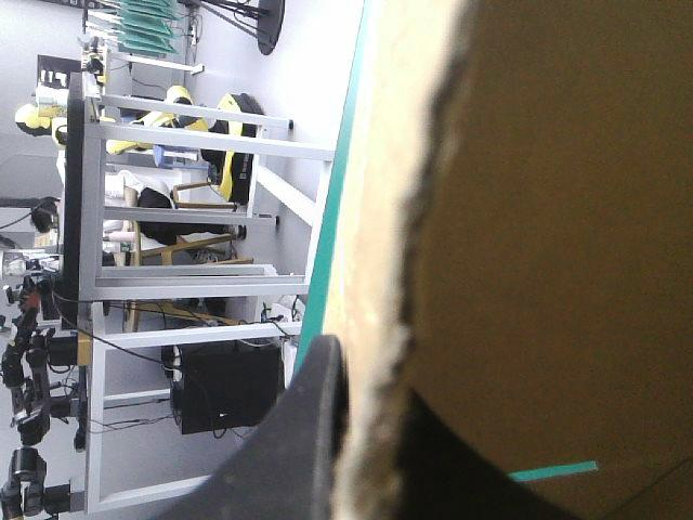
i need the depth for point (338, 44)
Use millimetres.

2472 mm.

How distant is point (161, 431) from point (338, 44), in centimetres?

196.0 cm.

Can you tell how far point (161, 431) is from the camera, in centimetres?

248.7 cm.

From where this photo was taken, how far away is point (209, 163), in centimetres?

368.1 cm.

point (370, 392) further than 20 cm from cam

No.

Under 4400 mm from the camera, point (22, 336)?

Yes.

